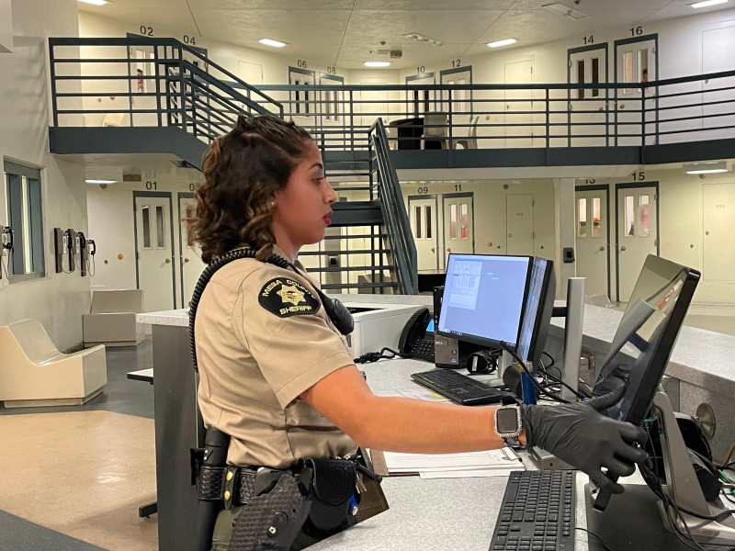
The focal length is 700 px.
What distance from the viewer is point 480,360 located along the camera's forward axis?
9.09 feet

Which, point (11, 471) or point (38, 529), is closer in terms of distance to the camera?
point (38, 529)

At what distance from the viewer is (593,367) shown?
7.94 ft

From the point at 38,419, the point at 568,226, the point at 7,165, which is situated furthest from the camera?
the point at 568,226

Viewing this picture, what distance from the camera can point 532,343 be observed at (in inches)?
82.2

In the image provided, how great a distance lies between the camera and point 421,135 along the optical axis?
12008 mm

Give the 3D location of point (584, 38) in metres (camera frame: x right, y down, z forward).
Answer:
(4.15, -4.53, 13.30)

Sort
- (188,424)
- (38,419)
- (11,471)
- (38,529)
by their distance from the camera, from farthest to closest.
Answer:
1. (38,419)
2. (11,471)
3. (38,529)
4. (188,424)

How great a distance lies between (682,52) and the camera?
1242 centimetres

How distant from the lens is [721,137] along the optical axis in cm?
1211

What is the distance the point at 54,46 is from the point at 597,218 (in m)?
10.0

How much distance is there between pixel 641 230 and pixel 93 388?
1052 cm

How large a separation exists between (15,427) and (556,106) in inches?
452

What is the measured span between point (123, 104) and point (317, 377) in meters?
11.5

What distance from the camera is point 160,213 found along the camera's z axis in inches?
504

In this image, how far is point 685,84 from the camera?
1249cm

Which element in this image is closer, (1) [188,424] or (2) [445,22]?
(1) [188,424]

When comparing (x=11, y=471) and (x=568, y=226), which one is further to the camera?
(x=568, y=226)

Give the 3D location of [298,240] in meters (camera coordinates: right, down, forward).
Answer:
(-0.14, -0.07, 1.39)

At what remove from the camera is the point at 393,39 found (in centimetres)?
1352

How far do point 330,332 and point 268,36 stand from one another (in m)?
12.8

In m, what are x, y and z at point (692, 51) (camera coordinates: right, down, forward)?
(5.75, -3.96, 12.34)

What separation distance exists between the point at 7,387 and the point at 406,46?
1038cm
